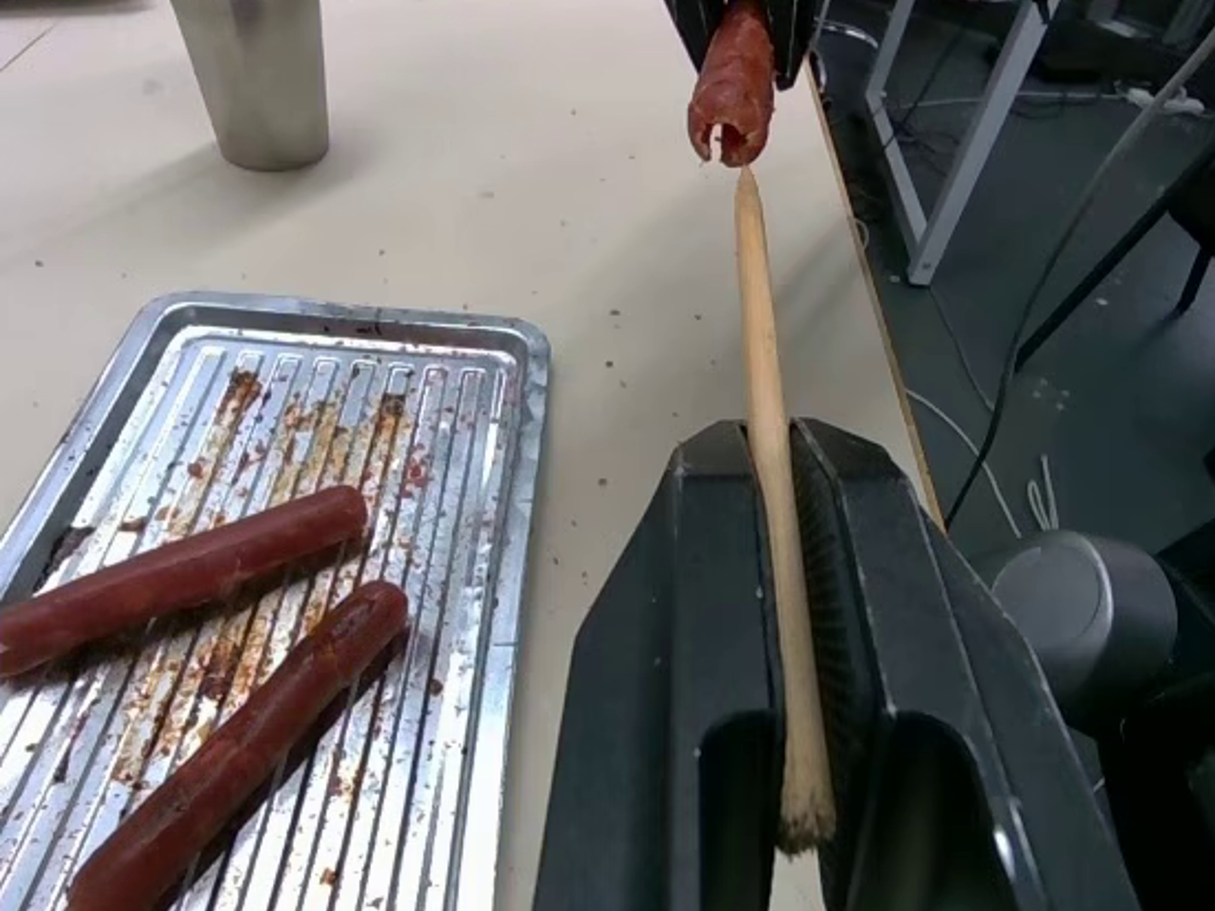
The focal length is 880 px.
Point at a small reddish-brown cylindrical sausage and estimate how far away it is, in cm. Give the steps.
Location: (192, 572)
Edges: (167, 546), (189, 606)
Span in pixels = √((189 - 167)² + (606 - 546)²) = 64 px
Actual span ≈ 1.7 cm
Depth = focal length × actual span / span in pixels = 880 × 1.7 / 64 = 23.4 cm
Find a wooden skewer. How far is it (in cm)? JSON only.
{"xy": [805, 804], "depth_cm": 6.4}
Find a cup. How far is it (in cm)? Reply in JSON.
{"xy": [252, 31], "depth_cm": 34.7}
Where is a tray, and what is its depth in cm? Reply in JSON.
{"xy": [237, 402], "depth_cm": 28.9}
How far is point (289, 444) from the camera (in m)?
0.281
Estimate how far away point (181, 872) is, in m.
0.188
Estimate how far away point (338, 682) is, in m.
0.215
